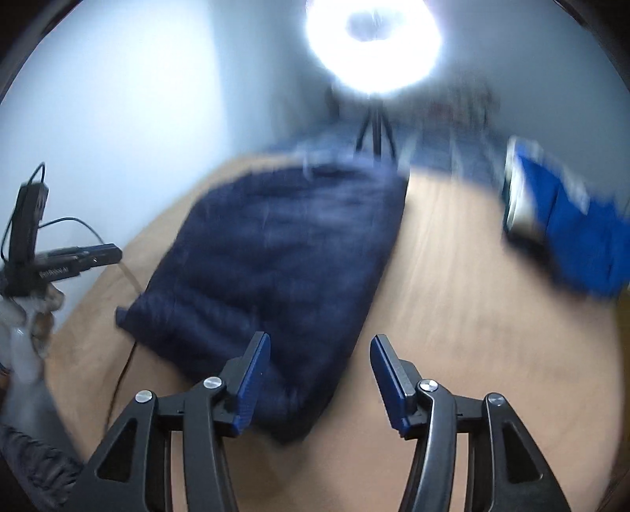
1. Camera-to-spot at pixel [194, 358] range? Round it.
About 18 centimeters from the camera.
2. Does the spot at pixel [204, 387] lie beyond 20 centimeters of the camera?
no
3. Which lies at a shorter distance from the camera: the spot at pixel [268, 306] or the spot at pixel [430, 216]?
The spot at pixel [268, 306] is closest.
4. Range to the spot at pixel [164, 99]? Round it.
Approximately 40 centimeters.
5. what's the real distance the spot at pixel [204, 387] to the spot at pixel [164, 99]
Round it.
About 65 centimeters apart.
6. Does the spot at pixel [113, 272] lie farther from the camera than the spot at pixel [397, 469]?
yes
